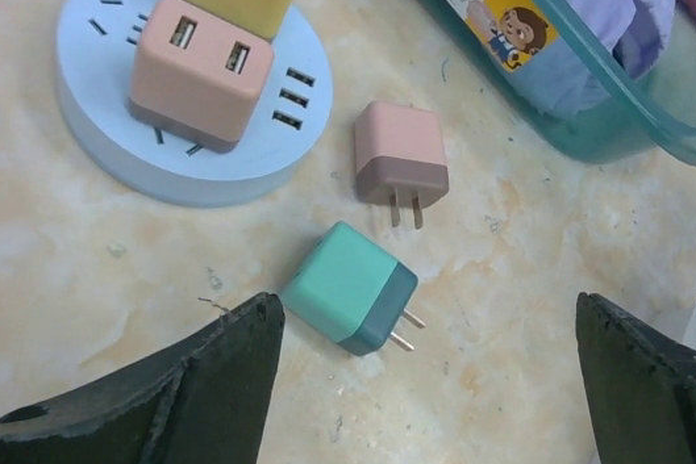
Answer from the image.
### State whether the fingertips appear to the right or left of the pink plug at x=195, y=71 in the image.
right

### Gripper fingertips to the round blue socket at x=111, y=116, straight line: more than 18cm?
nope

